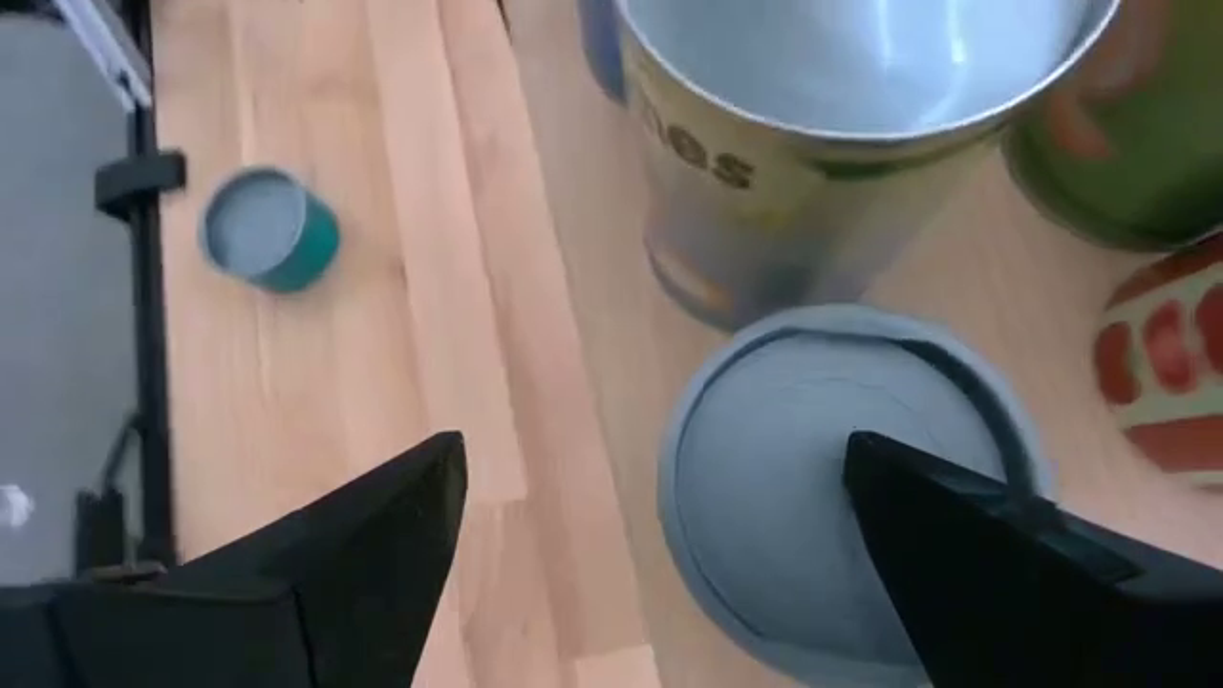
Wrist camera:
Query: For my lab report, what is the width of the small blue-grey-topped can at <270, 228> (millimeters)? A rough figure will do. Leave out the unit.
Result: 71
